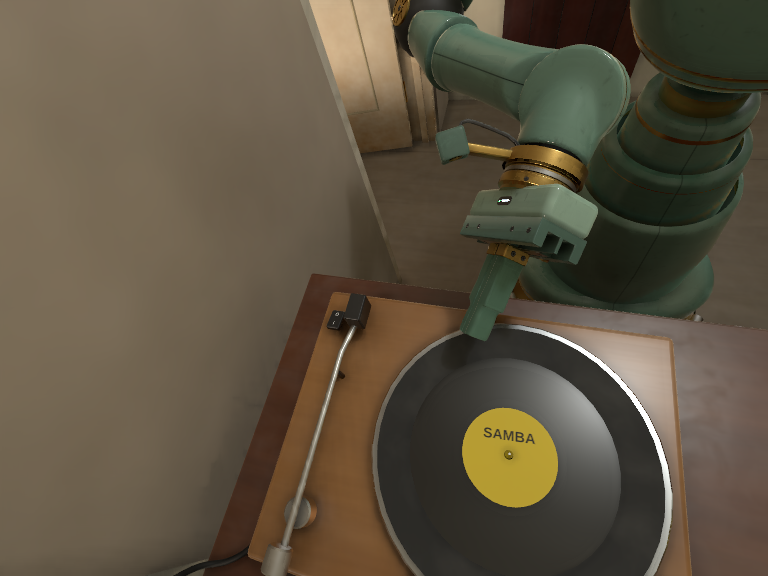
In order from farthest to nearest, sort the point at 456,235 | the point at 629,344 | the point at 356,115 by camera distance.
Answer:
the point at 356,115
the point at 456,235
the point at 629,344

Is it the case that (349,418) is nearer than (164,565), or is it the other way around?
(349,418)

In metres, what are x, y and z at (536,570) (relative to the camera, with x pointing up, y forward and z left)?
(-0.218, 0.295, -0.118)

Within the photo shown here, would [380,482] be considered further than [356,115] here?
No

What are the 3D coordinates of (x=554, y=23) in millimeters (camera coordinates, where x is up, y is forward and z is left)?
(985, 1418, -635)

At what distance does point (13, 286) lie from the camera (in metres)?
0.27

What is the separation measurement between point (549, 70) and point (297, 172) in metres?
0.42

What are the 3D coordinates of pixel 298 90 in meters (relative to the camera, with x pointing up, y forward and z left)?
(0.307, 0.592, 0.133)

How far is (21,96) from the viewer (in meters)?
0.27

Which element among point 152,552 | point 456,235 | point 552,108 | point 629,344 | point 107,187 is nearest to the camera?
point 552,108

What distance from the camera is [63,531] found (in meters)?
0.33

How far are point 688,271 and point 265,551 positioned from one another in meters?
0.99

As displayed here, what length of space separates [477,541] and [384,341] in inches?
7.85

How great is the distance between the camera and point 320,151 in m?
0.68

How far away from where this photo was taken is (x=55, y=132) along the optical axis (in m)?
0.29

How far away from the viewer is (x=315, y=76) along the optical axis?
2.083ft

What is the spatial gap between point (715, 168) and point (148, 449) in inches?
37.96

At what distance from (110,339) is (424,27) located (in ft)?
1.56

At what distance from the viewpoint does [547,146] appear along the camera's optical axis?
0.30 m

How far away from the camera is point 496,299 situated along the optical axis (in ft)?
1.07

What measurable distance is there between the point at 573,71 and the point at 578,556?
1.230 feet

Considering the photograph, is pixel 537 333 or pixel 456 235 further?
pixel 456 235

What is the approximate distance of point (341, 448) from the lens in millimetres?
378
